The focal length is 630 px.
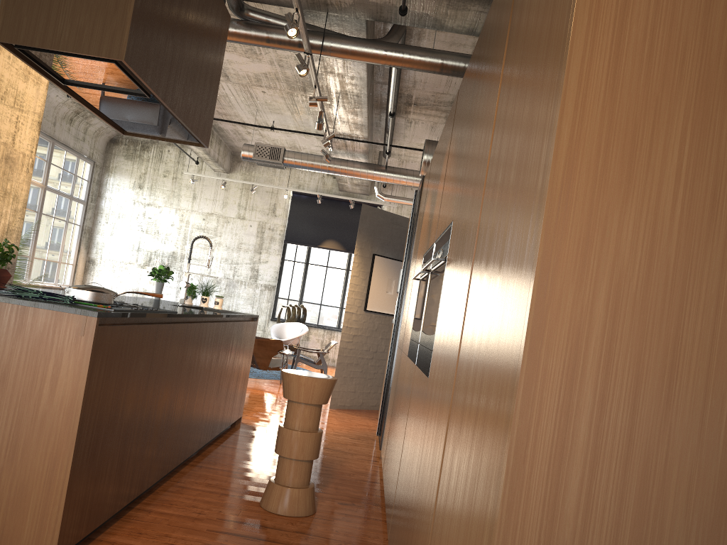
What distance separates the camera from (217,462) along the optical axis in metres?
5.43

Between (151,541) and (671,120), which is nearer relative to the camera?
(671,120)

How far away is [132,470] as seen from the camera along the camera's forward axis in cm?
386

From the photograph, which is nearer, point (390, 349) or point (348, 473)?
point (348, 473)

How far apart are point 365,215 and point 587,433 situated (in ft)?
27.5

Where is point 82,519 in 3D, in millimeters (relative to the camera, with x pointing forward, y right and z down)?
(3224, -1439, 1164)

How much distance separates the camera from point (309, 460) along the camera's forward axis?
4.46 metres

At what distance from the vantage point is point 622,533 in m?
1.32

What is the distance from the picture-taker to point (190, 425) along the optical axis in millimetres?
5064

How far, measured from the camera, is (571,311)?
1.34 meters

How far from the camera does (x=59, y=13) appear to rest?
3138 mm

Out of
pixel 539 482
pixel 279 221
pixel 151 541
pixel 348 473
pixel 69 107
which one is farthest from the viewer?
pixel 279 221

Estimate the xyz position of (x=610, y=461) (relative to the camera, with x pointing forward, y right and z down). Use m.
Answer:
(1.32, 0.52, 0.36)

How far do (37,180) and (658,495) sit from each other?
15399 mm

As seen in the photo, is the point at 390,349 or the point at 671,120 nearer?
the point at 671,120

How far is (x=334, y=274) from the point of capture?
16944 millimetres

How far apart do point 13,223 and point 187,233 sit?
9.99 m

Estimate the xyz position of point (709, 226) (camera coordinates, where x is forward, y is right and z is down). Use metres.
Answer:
(1.34, 0.74, -0.14)

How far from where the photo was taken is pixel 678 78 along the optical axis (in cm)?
135

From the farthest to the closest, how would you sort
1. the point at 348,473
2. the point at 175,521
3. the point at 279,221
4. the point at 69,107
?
the point at 279,221, the point at 69,107, the point at 348,473, the point at 175,521

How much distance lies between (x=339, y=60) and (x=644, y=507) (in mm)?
7712

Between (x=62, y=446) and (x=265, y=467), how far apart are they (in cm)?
271

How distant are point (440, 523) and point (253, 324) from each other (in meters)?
5.31
